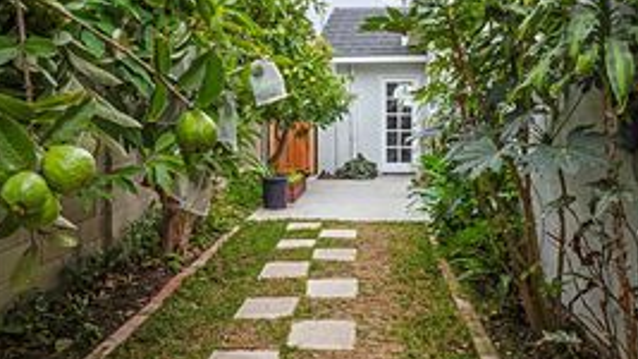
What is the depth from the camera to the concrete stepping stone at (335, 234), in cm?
592.2
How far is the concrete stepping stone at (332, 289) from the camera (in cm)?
405.5
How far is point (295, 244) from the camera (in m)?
5.484
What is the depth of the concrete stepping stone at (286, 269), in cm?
452.0
